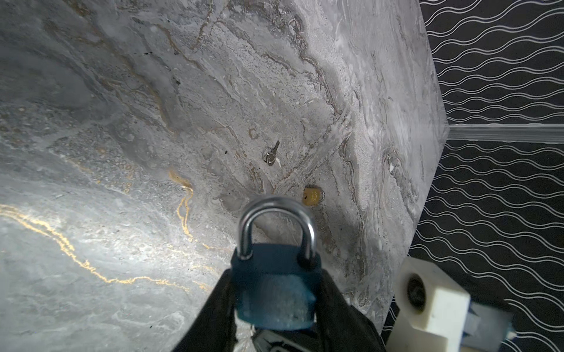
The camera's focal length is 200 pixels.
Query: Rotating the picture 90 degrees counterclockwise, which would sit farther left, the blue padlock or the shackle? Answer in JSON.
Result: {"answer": "the shackle"}
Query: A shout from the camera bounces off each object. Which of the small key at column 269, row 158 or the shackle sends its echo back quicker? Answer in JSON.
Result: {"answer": "the shackle"}
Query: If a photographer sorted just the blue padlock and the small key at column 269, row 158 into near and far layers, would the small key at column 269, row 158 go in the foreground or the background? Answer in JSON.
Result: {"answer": "the background"}
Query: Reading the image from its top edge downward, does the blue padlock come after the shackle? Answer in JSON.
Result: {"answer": "yes"}
